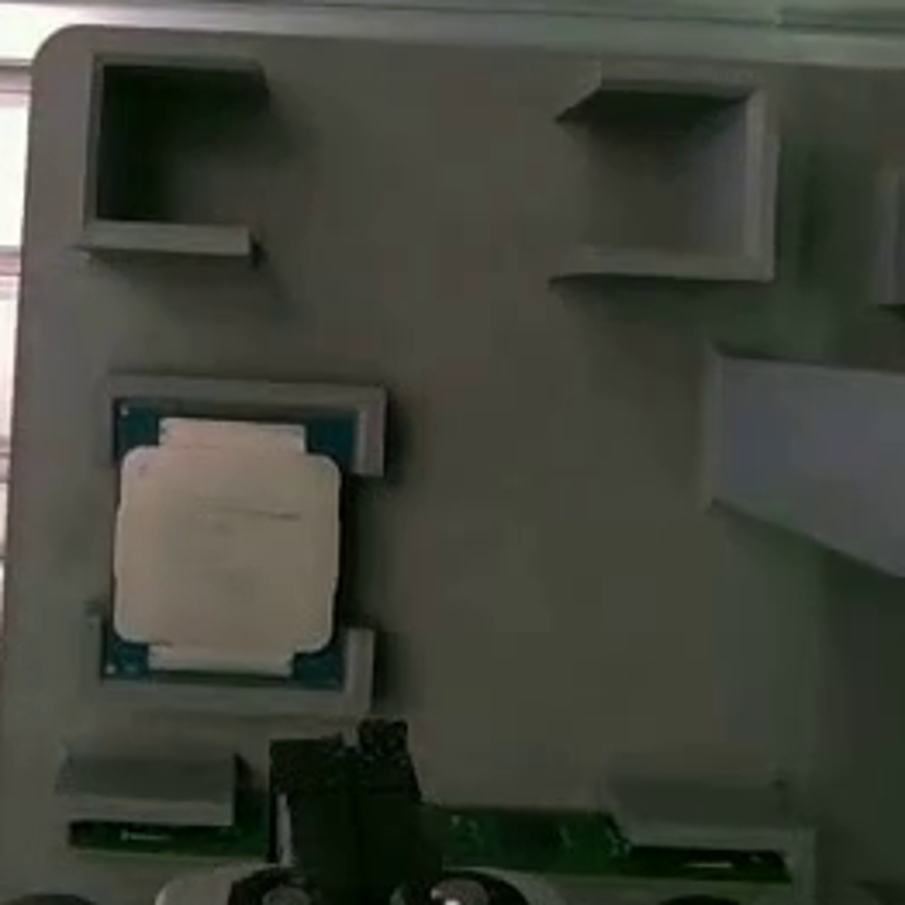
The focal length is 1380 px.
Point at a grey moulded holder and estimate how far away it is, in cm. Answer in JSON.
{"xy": [678, 139], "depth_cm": 28.1}
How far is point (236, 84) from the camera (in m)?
0.264
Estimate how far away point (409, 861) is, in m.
0.130
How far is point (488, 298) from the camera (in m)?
0.282
